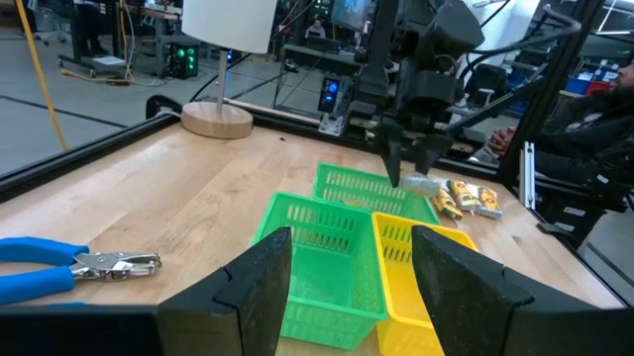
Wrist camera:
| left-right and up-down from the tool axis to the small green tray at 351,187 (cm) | 3.5 right / 11.3 down |
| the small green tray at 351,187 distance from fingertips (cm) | 36.6 |
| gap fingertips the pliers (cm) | 24.9 |
